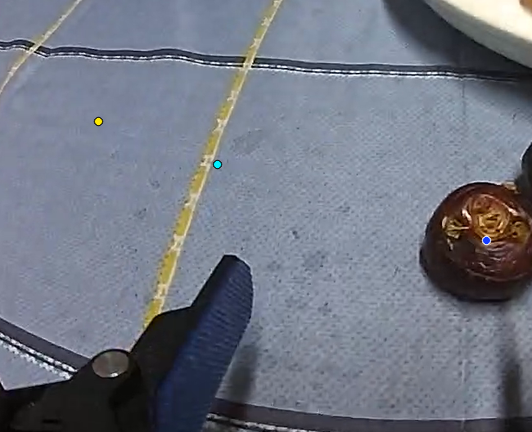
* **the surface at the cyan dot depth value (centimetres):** 21.3
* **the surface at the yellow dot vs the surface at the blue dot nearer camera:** surface at the blue dot
